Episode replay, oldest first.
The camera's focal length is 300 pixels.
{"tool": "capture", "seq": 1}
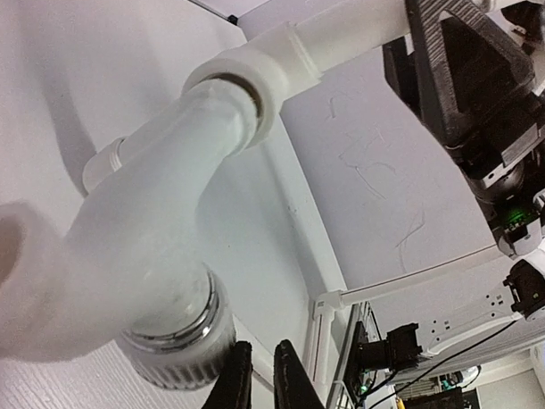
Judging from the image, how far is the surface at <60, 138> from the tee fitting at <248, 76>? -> 0.166 m
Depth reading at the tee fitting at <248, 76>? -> 0.101 m
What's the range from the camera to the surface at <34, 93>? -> 0.164 m
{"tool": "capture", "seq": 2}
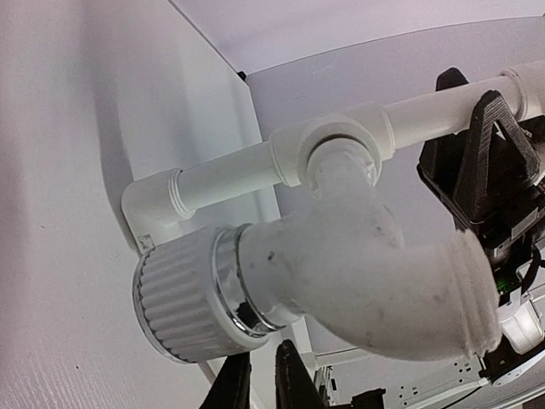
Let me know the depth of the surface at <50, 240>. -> 0.128 m
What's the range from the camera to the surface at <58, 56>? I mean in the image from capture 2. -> 0.148 m
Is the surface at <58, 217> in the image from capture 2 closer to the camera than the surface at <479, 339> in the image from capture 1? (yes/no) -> yes
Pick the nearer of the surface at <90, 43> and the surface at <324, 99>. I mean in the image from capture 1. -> the surface at <90, 43>
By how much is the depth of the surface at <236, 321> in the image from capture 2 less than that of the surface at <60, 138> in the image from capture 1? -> 0.098 m
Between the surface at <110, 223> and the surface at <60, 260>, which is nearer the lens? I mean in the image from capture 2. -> the surface at <60, 260>
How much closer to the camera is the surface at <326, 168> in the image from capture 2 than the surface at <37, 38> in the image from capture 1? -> 0.053 m
